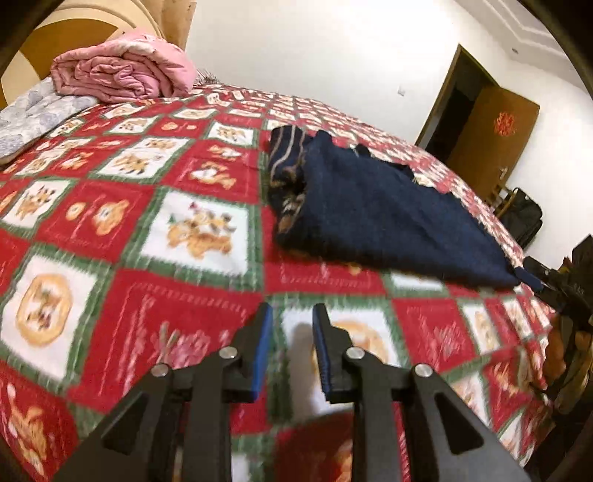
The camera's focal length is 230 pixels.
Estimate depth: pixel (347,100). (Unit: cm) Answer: 174.1cm
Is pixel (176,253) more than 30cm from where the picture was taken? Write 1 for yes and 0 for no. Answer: 0
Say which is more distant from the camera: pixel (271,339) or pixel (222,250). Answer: pixel (222,250)
